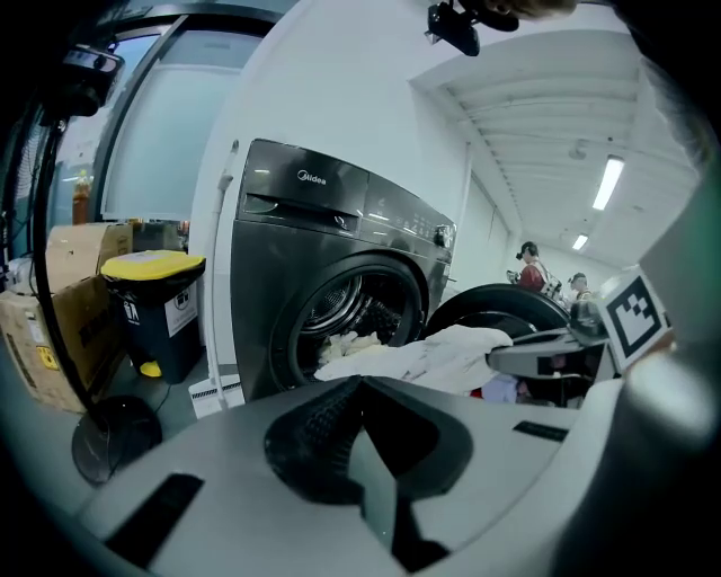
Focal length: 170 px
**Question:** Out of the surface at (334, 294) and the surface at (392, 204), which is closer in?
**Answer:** The surface at (392, 204).

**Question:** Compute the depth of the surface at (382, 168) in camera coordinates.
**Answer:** Around 108.4 cm.

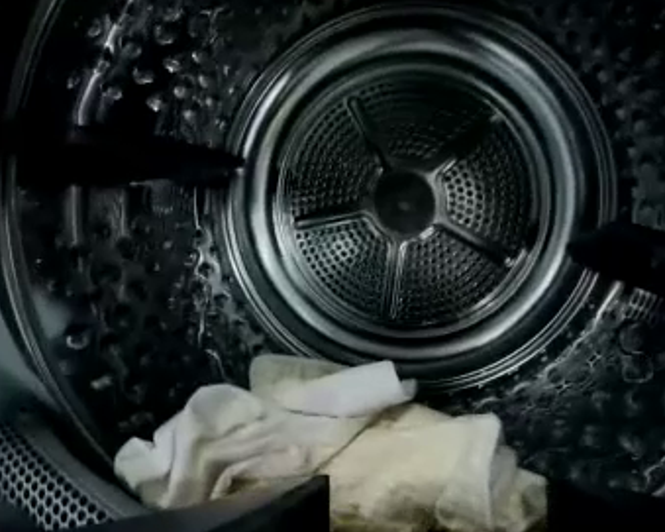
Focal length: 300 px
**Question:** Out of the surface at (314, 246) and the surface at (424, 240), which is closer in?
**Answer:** The surface at (424, 240).

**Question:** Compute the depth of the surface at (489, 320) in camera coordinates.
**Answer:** Around 38.7 cm.

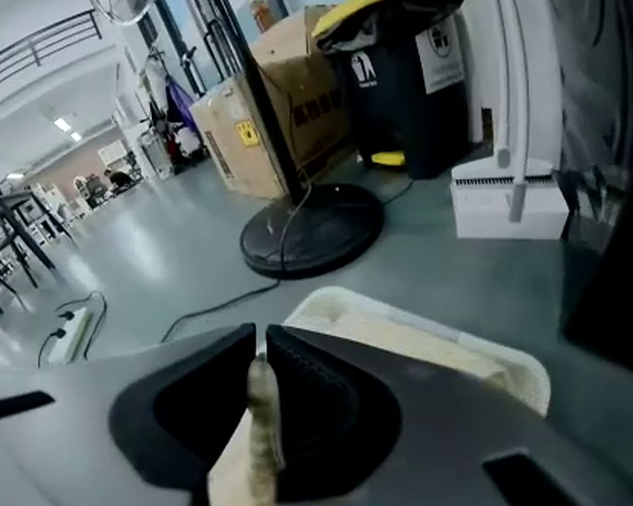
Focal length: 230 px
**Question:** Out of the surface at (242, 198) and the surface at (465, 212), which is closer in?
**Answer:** The surface at (465, 212).

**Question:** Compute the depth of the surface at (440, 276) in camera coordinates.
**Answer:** Around 43.1 cm.

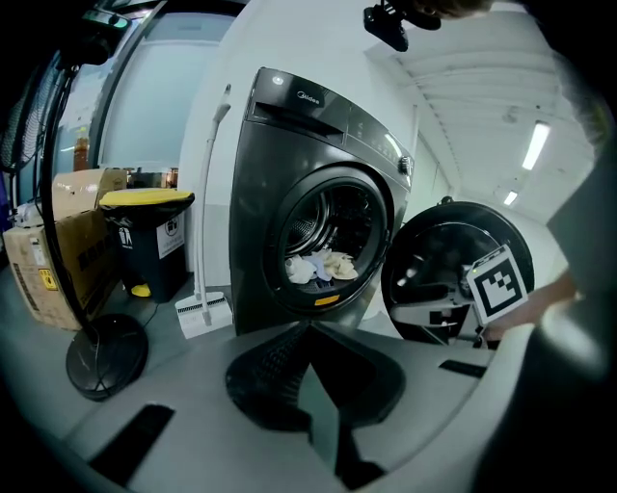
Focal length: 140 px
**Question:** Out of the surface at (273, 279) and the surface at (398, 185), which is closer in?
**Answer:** The surface at (273, 279).

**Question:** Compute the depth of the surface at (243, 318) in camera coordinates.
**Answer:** Around 33.5 cm.

